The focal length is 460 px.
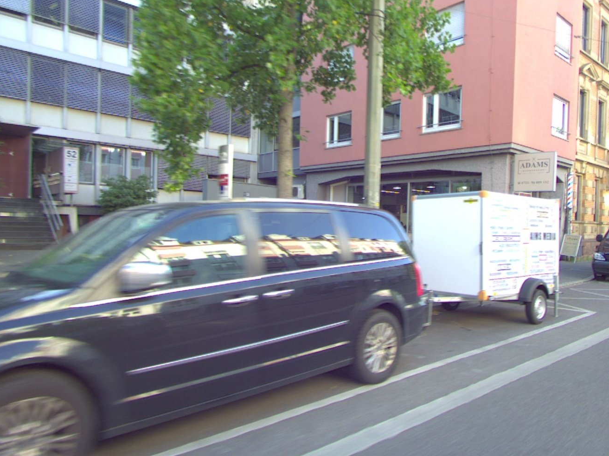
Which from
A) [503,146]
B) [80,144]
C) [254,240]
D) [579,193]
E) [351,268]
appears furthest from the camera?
[80,144]

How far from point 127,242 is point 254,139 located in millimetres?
24972

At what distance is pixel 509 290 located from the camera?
7.22m

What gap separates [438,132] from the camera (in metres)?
17.7

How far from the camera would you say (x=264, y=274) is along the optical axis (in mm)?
3608

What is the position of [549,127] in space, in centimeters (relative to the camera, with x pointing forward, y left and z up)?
(1740, -915, 363)

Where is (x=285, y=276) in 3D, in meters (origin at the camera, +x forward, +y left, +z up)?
(3.74, 0.16, -0.38)

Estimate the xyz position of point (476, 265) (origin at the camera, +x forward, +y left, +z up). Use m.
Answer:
(6.98, -2.59, -0.55)

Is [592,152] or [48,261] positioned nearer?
[48,261]

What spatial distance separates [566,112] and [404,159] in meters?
6.79

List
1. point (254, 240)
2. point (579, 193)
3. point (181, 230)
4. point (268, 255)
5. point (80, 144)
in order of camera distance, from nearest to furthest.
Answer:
point (181, 230), point (254, 240), point (268, 255), point (579, 193), point (80, 144)

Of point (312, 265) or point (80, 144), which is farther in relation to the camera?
point (80, 144)

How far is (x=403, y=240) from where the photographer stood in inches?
198

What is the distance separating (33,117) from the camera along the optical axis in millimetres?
19817

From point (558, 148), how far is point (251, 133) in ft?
55.4

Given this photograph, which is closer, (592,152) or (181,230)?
(181,230)

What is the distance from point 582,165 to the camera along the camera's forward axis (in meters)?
20.4

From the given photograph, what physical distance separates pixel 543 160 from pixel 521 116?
169 cm

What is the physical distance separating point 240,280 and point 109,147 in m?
22.4

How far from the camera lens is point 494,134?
632 inches

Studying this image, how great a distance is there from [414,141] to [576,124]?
22.7 feet

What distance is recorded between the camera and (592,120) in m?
21.1

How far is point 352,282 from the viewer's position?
4.22 metres
